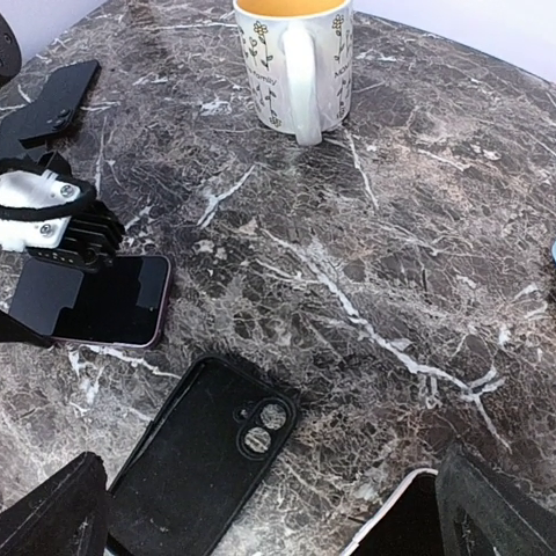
From where the picture was taken, the mug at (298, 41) is about 22 cm away.
To point right at the mug, I need to shift 2 cm right and 13 cm up.
From the fingertips, the distance to the black phone case at (192, 472) comes to 15 cm.
